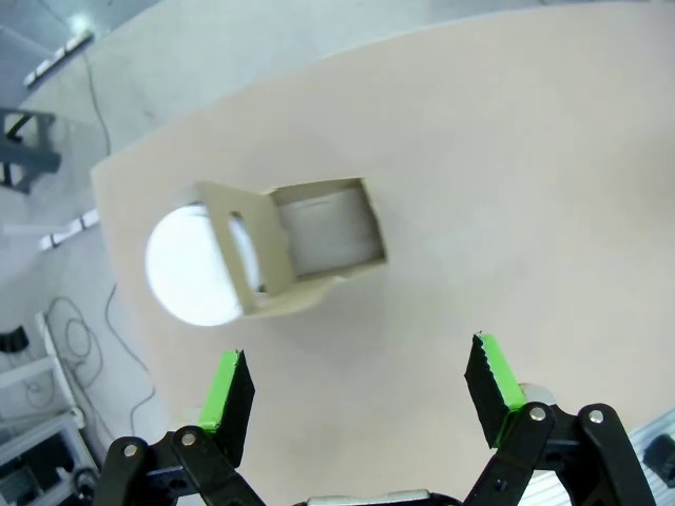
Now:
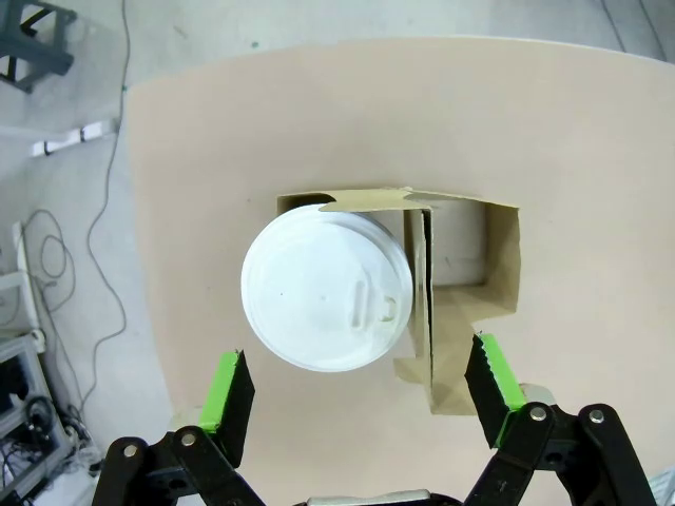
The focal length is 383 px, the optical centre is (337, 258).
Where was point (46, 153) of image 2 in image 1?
[54, 245]
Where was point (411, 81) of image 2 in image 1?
[284, 110]
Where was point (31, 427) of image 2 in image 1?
[80, 496]
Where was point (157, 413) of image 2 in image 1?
hidden
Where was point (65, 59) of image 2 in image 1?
[54, 158]
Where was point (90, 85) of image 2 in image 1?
[81, 177]
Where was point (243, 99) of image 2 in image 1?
[168, 160]
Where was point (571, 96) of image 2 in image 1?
[425, 75]
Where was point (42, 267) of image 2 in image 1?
[70, 349]
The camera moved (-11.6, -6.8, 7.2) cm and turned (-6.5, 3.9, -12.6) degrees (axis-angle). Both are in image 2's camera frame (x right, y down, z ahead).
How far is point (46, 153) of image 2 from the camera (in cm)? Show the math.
Same point in image 1: (54, 245)
Lens distortion: too large to triangulate
Depth ≈ 126.4 cm
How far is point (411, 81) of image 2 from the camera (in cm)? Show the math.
Same point in image 1: (284, 110)
Lens distortion: too large to triangulate
Depth ≈ 33.2 cm
